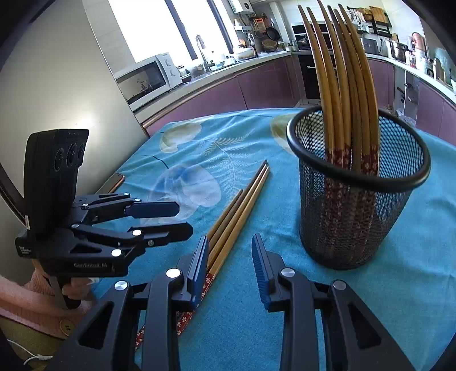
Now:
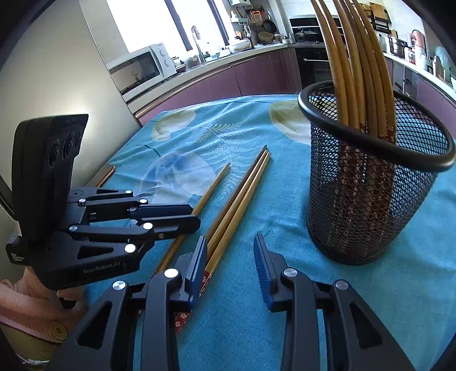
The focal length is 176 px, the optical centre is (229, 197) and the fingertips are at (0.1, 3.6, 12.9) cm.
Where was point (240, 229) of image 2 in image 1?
[241, 237]
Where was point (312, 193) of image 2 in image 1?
[303, 206]
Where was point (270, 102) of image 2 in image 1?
[272, 116]
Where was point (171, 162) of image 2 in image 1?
[178, 174]
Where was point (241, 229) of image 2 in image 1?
[242, 237]
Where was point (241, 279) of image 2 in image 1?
[241, 280]
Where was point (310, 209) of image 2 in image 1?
[302, 220]
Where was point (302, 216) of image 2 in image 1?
[296, 226]
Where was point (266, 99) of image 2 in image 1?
[268, 113]
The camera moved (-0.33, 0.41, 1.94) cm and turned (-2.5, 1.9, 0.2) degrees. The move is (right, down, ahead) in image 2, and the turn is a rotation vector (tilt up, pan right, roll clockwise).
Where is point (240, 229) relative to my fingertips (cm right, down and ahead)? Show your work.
In image 1: (241, 237)
Lens distortion: small
Corrected for the turn = (241, 237) rotated by (2.5, -1.9, -0.2) degrees = (235, 229)
Parallax in x = 235 - 240 = -5 px, too small to triangulate
Depth by eye: about 14.5 cm
Right of the camera = (x - centre x) * depth / focal length = (240 - 229) * 14.5 / 176 = 0.9 cm
Down from the camera = (y - centre y) * depth / focal length = (229 - 197) * 14.5 / 176 = 2.6 cm
From the fingertips = (right, down, depth) - fingertips = (0.9, 2.6, 14.5) - (0.1, 3.6, 12.9) = (0.8, -1.0, 1.6) cm
Would the fingertips close on that exact spot? no
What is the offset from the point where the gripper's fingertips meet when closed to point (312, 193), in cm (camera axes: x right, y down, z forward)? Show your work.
In image 1: (303, 206)
Lens distortion: small
Corrected for the turn = (303, 206) rotated by (2.5, -1.9, -0.2) degrees = (296, 198)
Parallax in x = 296 - 312 = -16 px
Pixels from centre = 296 - 229 = 67 px
Depth = (focal length * move right - pixels from centre * move ahead) / parallax = (176 * (-0.33) - 67 * 1.94) / (-16) = (-58.08 - 129.98) / (-16) = -188.06 / (-16) = 11.8 cm
Right of the camera: about 6.0 cm
Down from the camera: about -0.3 cm
From the fingertips = (right, down, depth) - fingertips = (6.0, -0.3, 11.8) - (0.1, 3.6, 12.9) = (5.9, -3.9, -1.1) cm
Would the fingertips close on that exact spot? no
